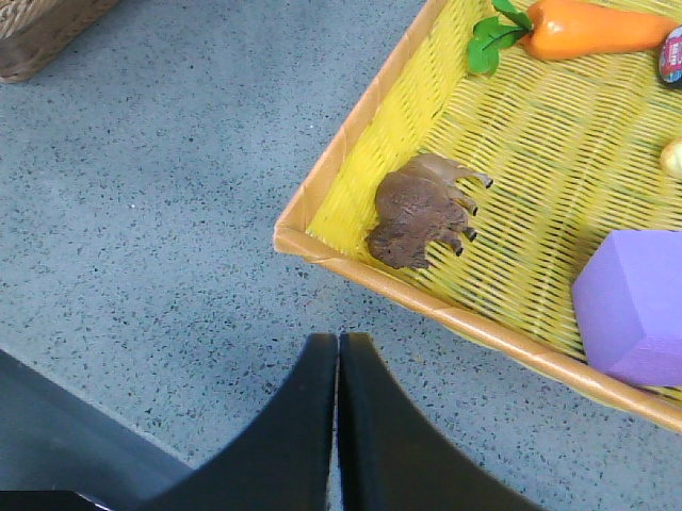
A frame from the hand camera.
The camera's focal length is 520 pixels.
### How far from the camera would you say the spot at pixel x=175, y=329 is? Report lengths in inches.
The distance between the lens and the spot at pixel x=175, y=329 is 11.7 inches.

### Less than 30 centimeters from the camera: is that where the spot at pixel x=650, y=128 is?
no

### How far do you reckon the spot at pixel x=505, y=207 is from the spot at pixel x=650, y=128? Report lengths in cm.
The distance of the spot at pixel x=505, y=207 from the spot at pixel x=650, y=128 is about 13.8 centimeters.

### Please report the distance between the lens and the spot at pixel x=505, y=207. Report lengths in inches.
In camera coordinates, the spot at pixel x=505, y=207 has a depth of 13.3 inches.

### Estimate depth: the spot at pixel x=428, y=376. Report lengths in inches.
The range from the camera to the spot at pixel x=428, y=376 is 11.4 inches.

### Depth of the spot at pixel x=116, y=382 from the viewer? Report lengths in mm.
In camera coordinates, the spot at pixel x=116, y=382 has a depth of 282 millimeters.

